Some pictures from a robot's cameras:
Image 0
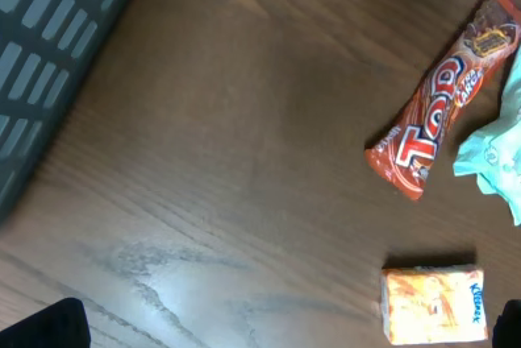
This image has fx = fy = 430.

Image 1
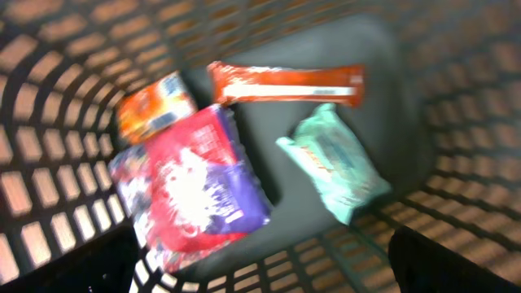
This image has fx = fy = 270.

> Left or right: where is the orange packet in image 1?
Left.
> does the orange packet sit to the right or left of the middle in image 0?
Right.
